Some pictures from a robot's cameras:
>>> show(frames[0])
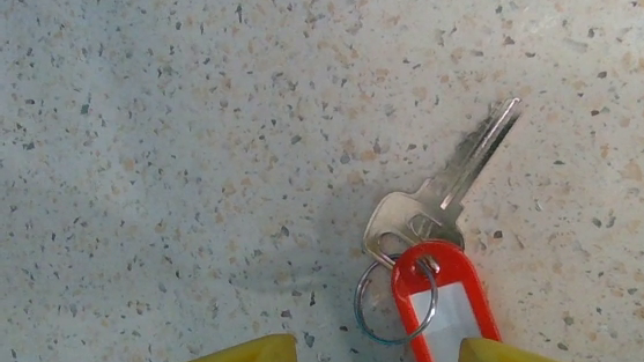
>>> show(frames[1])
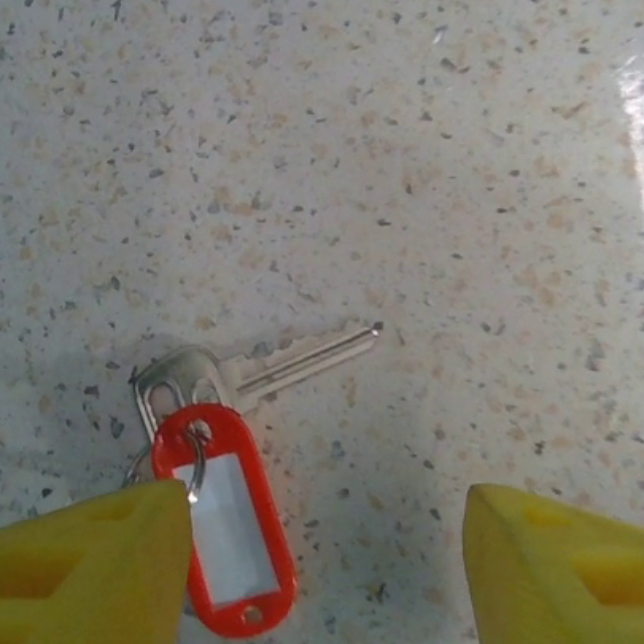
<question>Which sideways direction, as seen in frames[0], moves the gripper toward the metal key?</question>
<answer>right</answer>
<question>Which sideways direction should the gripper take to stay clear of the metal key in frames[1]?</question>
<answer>right</answer>
